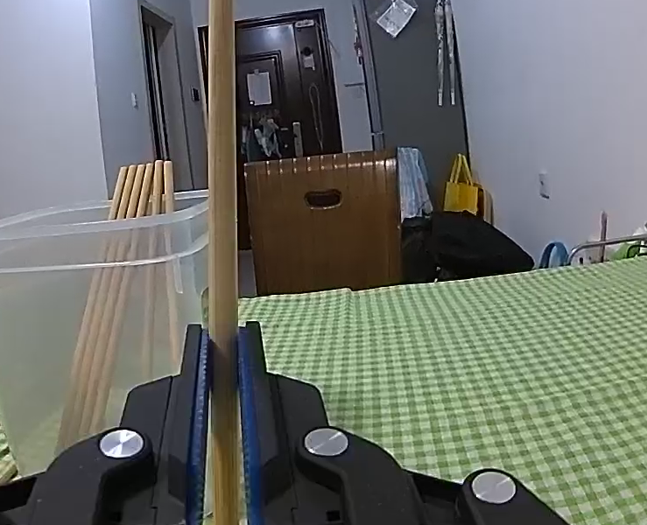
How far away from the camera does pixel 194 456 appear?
8.6 cm

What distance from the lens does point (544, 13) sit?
1545 mm

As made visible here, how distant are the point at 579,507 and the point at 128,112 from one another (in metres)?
3.25

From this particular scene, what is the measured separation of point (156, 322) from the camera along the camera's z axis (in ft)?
0.83

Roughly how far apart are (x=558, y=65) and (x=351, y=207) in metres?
0.87

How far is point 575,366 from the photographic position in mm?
428

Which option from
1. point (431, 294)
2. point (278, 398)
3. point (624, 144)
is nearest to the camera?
point (278, 398)

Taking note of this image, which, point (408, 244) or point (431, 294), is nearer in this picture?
point (431, 294)

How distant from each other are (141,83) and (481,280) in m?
3.13

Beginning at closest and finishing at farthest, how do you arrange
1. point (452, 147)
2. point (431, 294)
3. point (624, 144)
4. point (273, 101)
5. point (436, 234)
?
point (431, 294) → point (624, 144) → point (436, 234) → point (452, 147) → point (273, 101)

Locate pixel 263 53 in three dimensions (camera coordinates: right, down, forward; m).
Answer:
(-0.503, -1.879, 4.613)

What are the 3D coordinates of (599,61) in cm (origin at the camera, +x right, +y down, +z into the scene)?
(76.8, -50.4, 125.3)

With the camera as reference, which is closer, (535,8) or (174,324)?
(174,324)

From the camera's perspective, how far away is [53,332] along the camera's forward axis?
254mm

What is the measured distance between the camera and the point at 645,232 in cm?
110.2

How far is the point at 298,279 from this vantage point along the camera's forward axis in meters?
1.37

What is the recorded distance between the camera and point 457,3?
2640mm

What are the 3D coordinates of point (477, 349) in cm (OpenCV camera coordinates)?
(14.7, 8.3, 49.5)

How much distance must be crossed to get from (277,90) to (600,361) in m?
4.60

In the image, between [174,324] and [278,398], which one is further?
[174,324]

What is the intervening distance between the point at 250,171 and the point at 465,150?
1.99 meters

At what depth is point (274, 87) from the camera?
4678 millimetres

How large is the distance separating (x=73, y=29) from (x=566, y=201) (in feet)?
8.31
